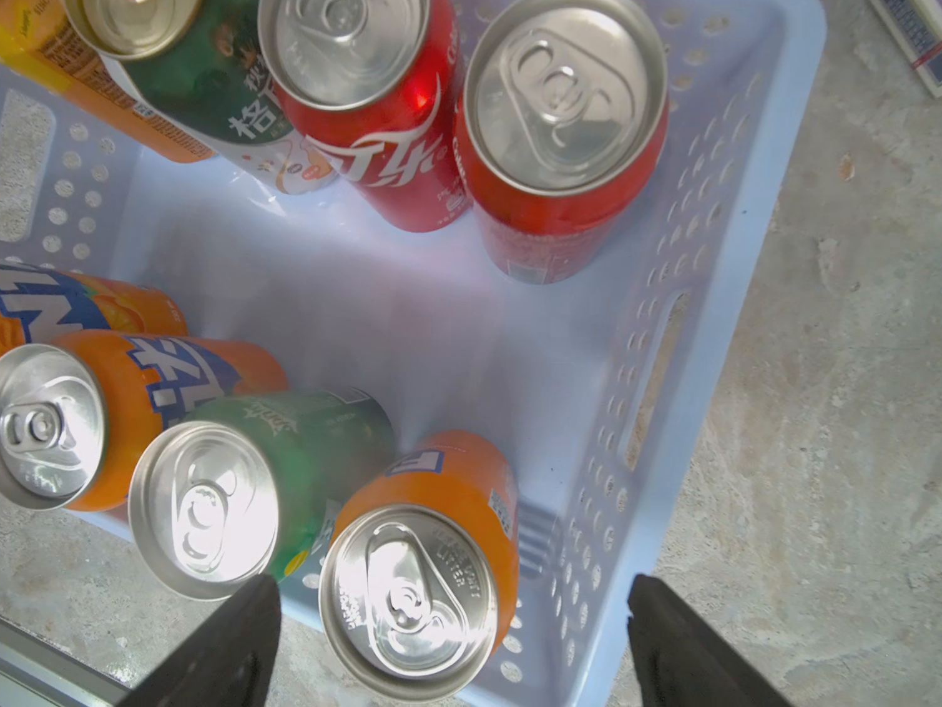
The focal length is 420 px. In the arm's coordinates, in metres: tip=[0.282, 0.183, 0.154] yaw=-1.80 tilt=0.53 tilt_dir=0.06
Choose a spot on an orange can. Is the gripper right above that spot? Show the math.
Orange can: pixel (77, 401)
Going straight down, the gripper lands at: (469, 548)
Offset right in the picture ≈ -0.139 m
Offset up in the picture ≈ 0.036 m
Picture right, in the arm's axes = (cos(yaw), sin(yaw)) = (cos(-1.80), sin(-1.80)) = (-0.227, -0.974)
Picture up, in the arm's axes = (-sin(yaw), cos(yaw)) = (0.974, -0.227)
Move = offset right × picture right + offset up × picture up = -0.139 × (-0.227, -0.974) + 0.036 × (0.974, -0.227) = (0.067, 0.127) m
Goal = tip + move = (0.282, 0.183) + (0.067, 0.127) = (0.349, 0.310) m
Distance to move = √(0.067² + 0.127²) = 0.144 m
Lined up (within 0.02 m)? 0.144 ≥ 0.02, so no
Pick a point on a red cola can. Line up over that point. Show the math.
Red cola can: pixel (356, 18)
Going straight down, the gripper lands at: (469, 548)
Offset right in the picture ≈ -0.035 m
Offset up in the picture ≈ 0.146 m
Picture right, in the arm's axes = (cos(yaw), sin(yaw)) = (cos(-1.80), sin(-1.80)) = (-0.227, -0.974)
Picture up, in the arm's axes = (-sin(yaw), cos(yaw)) = (0.974, -0.227)
Move = offset right × picture right + offset up × picture up = -0.035 × (-0.227, -0.974) + 0.146 × (0.974, -0.227) = (0.150, 0.001) m
Goal = tip + move = (0.282, 0.183) + (0.150, 0.001) = (0.432, 0.184) m
Distance to move = √(0.150² + 0.001²) = 0.150 m
Lined up already (within 0.02 m)? 0.150 ≥ 0.02, so no
